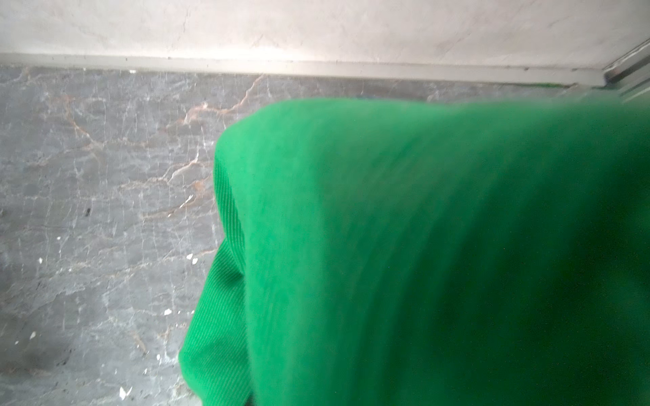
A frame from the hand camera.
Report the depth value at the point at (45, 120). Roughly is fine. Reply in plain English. I'd say 27 cm.
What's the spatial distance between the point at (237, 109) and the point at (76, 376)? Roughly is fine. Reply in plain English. It's about 29 cm.
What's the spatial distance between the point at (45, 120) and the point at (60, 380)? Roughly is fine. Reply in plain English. I get 27 cm.
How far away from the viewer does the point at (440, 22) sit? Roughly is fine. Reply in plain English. The camera is 24 cm from the point at (440, 22).
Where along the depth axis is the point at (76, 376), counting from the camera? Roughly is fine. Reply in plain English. That's 21 cm.
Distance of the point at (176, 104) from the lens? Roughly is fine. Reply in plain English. Somewhere near 27 cm.
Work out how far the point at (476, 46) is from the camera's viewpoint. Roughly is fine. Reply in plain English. Looks like 26 cm.
